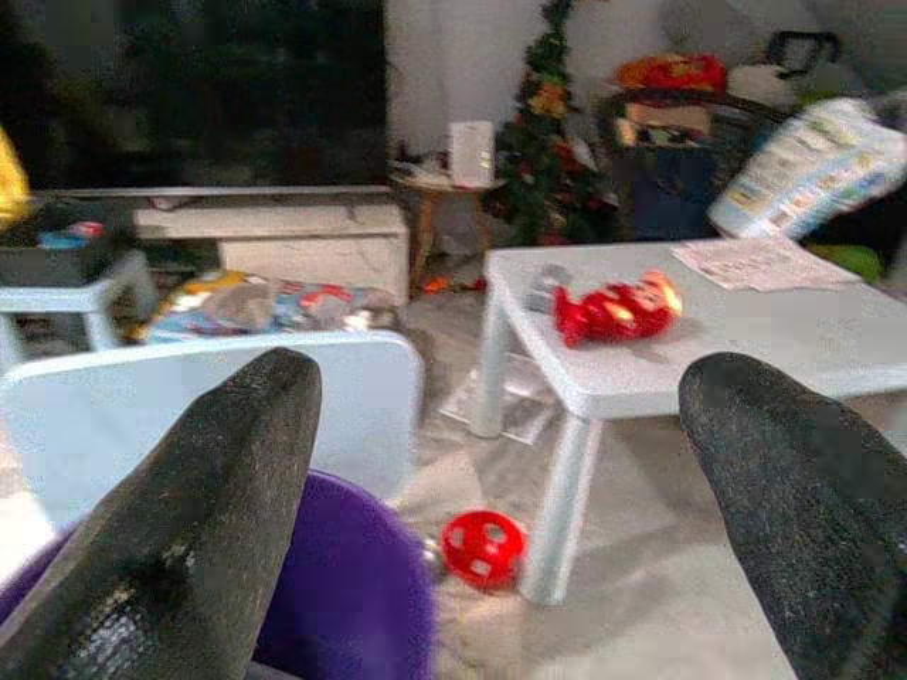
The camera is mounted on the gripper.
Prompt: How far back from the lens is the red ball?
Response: approximately 106.5 cm

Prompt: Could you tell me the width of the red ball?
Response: approximately 15.0 cm

